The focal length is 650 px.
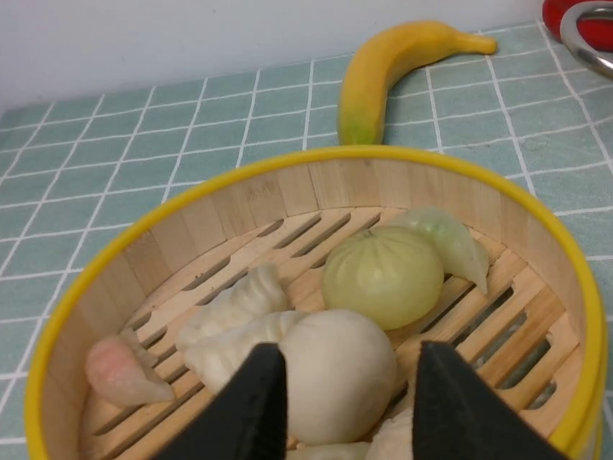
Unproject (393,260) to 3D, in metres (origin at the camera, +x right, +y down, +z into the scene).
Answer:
(0.035, 0.012, 0.255)

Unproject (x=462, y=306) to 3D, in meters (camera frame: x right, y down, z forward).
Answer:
(0.068, 0.033, 0.279)

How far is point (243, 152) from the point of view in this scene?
460 millimetres

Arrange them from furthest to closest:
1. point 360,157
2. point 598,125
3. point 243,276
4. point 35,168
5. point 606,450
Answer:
point 35,168 > point 598,125 > point 360,157 > point 243,276 > point 606,450

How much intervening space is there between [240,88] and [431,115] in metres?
0.17

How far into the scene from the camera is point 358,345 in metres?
0.22

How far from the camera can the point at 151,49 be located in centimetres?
54.8

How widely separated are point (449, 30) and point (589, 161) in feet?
0.57

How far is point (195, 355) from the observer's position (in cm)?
28.0

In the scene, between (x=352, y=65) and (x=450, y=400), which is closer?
(x=450, y=400)

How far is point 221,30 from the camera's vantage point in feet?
1.75

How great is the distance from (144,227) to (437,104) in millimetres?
238

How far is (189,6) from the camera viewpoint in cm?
52.2

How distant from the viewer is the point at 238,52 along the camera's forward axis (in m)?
0.55

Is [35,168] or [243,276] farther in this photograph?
[35,168]

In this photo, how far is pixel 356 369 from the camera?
0.22 meters

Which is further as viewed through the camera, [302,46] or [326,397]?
[302,46]

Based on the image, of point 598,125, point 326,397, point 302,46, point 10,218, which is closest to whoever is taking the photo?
point 326,397

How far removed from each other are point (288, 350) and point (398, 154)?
0.465ft

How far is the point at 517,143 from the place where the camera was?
402 mm

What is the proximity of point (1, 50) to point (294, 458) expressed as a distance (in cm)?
46.9

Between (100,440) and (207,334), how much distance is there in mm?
60

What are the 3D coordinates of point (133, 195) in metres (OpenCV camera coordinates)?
(-0.117, -0.023, 0.445)
